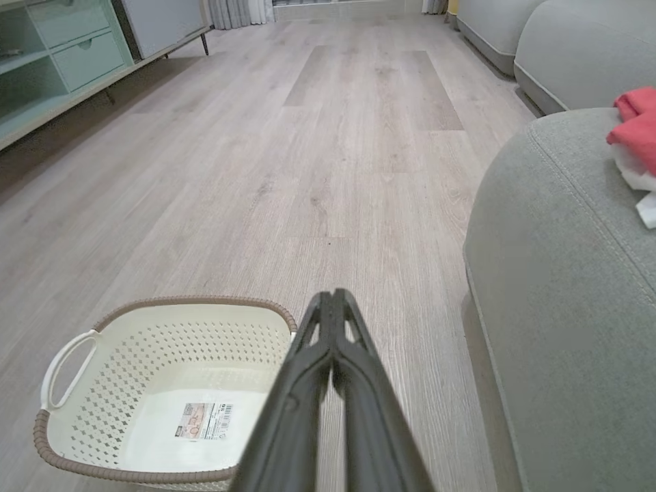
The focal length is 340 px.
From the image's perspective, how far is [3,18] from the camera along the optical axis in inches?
43.06

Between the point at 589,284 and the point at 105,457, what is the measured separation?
0.606 metres

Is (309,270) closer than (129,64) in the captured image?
Yes

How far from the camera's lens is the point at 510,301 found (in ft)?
1.278

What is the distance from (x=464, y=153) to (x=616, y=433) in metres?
1.006

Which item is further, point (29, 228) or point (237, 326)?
point (29, 228)

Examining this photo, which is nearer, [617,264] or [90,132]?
[617,264]

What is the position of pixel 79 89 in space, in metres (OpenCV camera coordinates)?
(-0.990, -0.625, 1.328)

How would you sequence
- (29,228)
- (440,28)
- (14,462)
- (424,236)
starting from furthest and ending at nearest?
(440,28) → (29,228) → (424,236) → (14,462)

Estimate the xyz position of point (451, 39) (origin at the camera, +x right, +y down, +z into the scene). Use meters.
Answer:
(0.844, -1.416, 2.299)

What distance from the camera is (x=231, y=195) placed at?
1012 millimetres

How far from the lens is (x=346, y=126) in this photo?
1.339 meters

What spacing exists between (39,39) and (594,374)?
67.01 inches

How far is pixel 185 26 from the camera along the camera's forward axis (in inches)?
80.12

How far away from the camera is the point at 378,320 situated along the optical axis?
638mm

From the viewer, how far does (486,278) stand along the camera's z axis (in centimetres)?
46.4

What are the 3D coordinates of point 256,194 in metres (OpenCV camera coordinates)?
(-0.210, -0.151, 1.002)

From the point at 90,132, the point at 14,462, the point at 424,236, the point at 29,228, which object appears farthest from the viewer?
the point at 90,132

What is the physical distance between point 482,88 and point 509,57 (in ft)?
0.573

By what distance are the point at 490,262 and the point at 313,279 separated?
14.66 inches

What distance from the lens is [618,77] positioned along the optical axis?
2.609 feet

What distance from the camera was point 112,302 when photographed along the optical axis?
0.728 meters

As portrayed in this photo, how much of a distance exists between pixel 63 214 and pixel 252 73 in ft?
4.666
